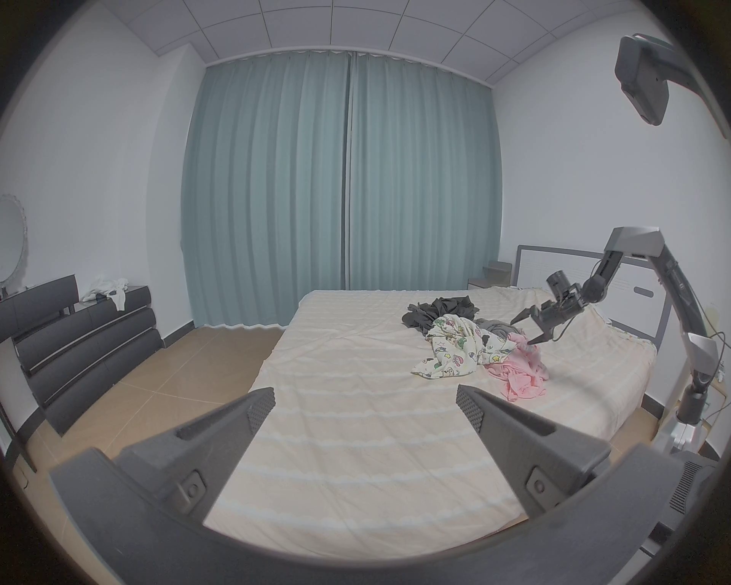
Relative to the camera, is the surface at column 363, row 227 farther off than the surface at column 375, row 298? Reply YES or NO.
YES
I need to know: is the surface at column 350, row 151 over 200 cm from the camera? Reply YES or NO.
NO
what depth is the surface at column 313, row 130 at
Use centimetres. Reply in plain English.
The distance between the lens and the surface at column 313, row 130 is 141 cm.
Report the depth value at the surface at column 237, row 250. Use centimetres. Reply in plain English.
The z-distance from the camera to the surface at column 237, row 250 is 158 cm.
